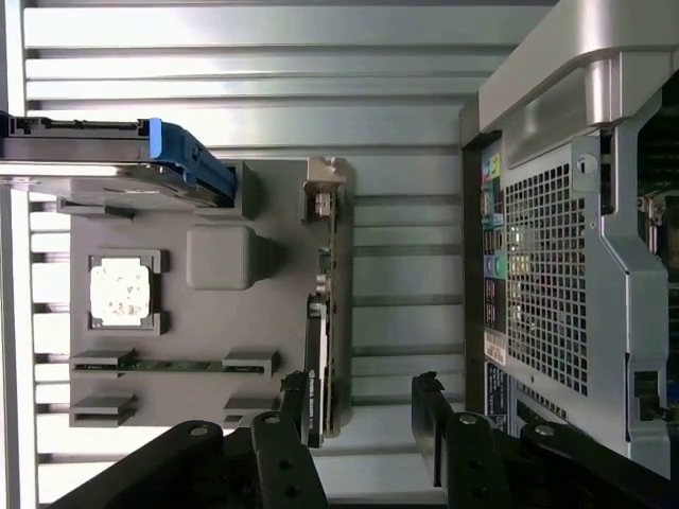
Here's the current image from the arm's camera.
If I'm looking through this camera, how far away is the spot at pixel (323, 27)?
328 mm
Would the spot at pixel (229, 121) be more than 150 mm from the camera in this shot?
yes
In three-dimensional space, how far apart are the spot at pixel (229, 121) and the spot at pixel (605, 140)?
257 mm
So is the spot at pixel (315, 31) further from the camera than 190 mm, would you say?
yes
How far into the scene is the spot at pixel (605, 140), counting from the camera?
179 mm
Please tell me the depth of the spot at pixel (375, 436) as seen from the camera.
332 mm
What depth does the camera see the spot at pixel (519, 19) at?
329 mm
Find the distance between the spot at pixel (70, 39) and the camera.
328 mm
